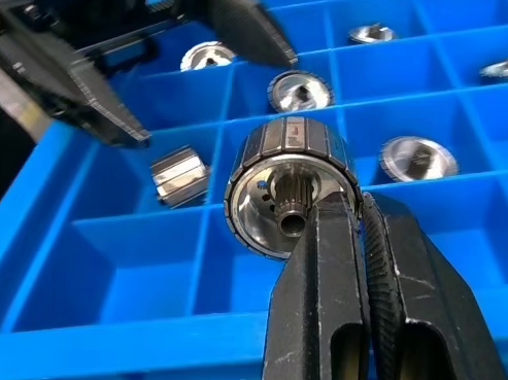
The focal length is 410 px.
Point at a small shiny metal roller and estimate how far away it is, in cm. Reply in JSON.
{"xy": [409, 158], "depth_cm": 17.1}
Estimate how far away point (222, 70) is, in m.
0.214
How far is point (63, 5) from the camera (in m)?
0.150
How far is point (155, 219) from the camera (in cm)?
15.3
